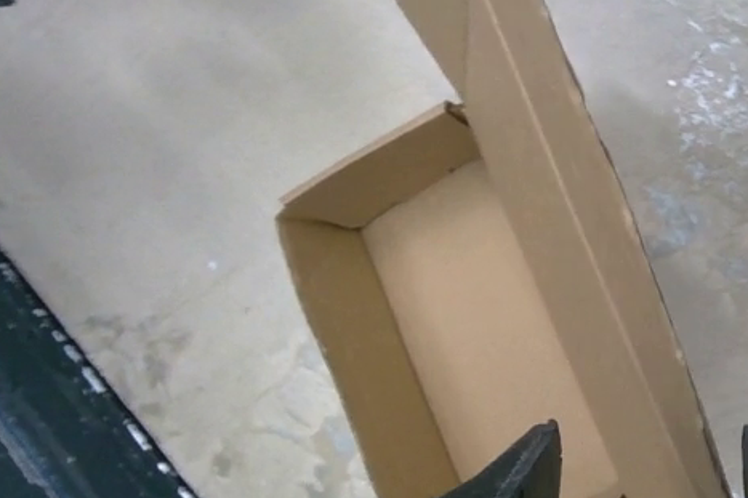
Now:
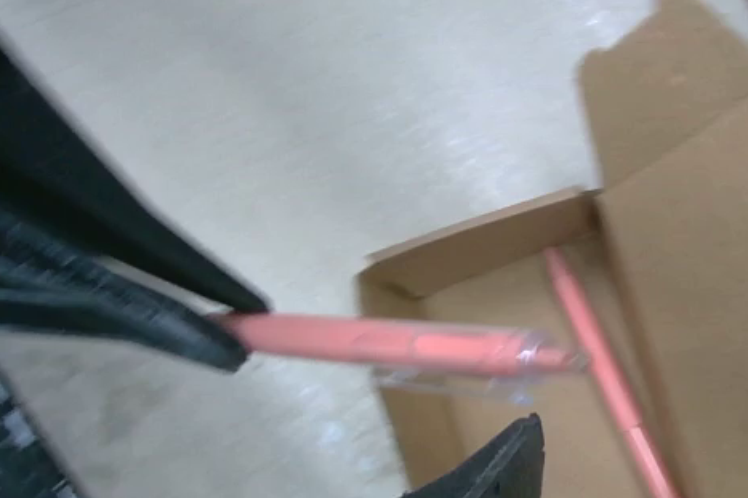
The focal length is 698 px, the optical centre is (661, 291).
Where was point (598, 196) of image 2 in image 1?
[462, 110]
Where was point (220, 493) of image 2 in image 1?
[237, 418]
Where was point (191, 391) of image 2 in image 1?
[203, 336]
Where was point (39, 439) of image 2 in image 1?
[109, 389]
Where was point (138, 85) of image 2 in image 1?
[120, 78]
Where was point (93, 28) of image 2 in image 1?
[79, 34]
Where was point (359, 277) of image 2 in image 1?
[278, 220]
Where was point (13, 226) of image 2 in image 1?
out of view
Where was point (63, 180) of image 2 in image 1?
moved
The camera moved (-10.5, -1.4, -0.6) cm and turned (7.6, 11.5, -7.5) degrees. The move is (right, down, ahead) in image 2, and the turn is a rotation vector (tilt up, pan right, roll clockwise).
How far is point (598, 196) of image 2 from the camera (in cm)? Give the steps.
In image 1: (462, 110)
Lens distortion: small
Without the rotation = (462, 110) rotated by (-7.6, -11.5, 7.5) degrees = (329, 161)
Parallax in x = 329 − 598 = -269 px
Pixels from centre = 329 − 661 = -332 px
Depth = (focal length × move right − pixels from centre × move ahead) ÷ parallax = (698 × (-10.5) − (-332) × (-0.6)) ÷ (-269) = (-7329 − 199.2) ÷ (-269) = -7528.2 ÷ (-269) = 28.0 cm
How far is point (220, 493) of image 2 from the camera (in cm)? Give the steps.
In image 1: (237, 418)
Lens distortion: small
Without the rotation = (237, 418) rotated by (-7.6, -11.5, 7.5) degrees = (-27, 468)
Parallax in x = -27 − 220 = -247 px
Pixels from centre = -27 − 661 = -688 px
Depth = (focal length × move right − pixels from centre × move ahead) ÷ parallax = (698 × (-10.5) − (-688) × (-0.6)) ÷ (-247) = (-7329 − 412.8) ÷ (-247) = -7741.8 ÷ (-247) = 31.3 cm
